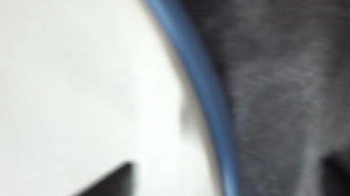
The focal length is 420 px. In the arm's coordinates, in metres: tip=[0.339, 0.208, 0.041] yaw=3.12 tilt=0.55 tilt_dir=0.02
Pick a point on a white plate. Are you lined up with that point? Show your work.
White plate: at (35, 56)
Where the gripper would land: (241, 163)
Error right in the image ≈ -0.083 m
Error up in the image ≈ 0.019 m
Image right, in the arm's axes = (cos(yaw), sin(yaw)) = (cos(3.12), sin(3.12)) = (-1.000, 0.022)
Image up, in the arm's axes = (-sin(yaw), cos(yaw)) = (-0.022, -1.000)
Move = error right × image right + error up × image up = -0.083 × (-1.000, 0.022) + 0.019 × (-0.022, -1.000) = (0.083, -0.021) m
Target = tip + move = (0.339, 0.208) + (0.083, -0.021) = (0.422, 0.187) m
Distance to move = √(0.083² + (-0.021)²) = 0.086 m
Lined up (within 0.02 m)? 0.086 ≥ 0.02, so no
